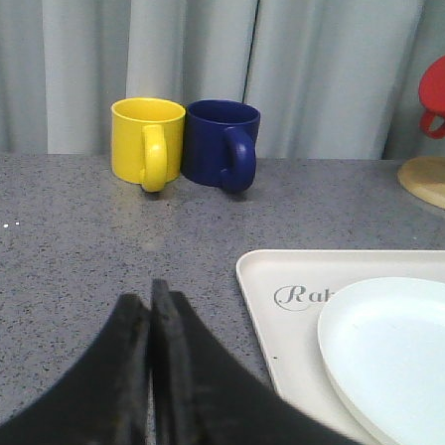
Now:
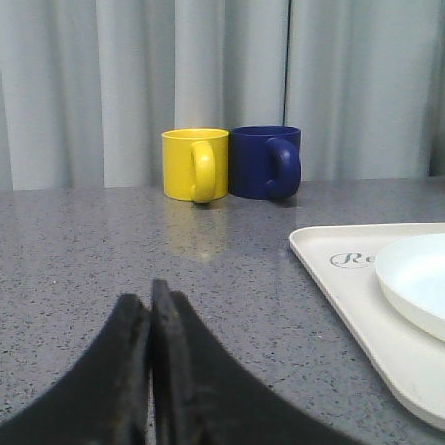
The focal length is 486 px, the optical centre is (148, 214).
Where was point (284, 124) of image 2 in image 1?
[244, 100]
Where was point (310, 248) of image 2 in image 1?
[256, 278]
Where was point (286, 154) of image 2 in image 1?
[242, 148]
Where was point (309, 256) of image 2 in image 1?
[254, 289]
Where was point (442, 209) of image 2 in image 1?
[390, 215]
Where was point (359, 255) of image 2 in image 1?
[303, 290]
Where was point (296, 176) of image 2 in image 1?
[250, 171]
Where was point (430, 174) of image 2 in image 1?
[383, 157]
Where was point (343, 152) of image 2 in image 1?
[301, 129]
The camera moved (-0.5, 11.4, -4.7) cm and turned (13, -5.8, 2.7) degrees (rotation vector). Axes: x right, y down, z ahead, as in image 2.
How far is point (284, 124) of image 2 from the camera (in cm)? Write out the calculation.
In image 1: (244, 100)
Lens distortion: small
Corrected for the turn = (244, 100) rotated by (-13, 5.8, -2.7) degrees = (290, 205)
Parallax in y = 205 - 124 = 81 px
Pixels from centre = 205 - 214 = -9 px
Depth = (focal length * move down - pixels from centre * move ahead) / parallax = (486 * 11.4 - (-9) * (-4.7)) / 81 = (5540.4 - 42.3) / 81 = 5498.1 / 81 = 67.9 cm
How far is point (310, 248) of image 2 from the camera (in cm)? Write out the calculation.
In image 1: (256, 278)
Lens distortion: small
Corrected for the turn = (256, 278) rotated by (-13, 5.8, -2.7) degrees = (323, 393)
Parallax in y = 393 - 248 = 145 px
Pixels from centre = 393 - 214 = 179 px
Depth = (focal length * move down - pixels from centre * move ahead) / parallax = (486 * 11.4 - 179 * (-4.7)) / 145 = (5540.4 - (-841.3)) / 145 = 6381.7 / 145 = 44.0 cm
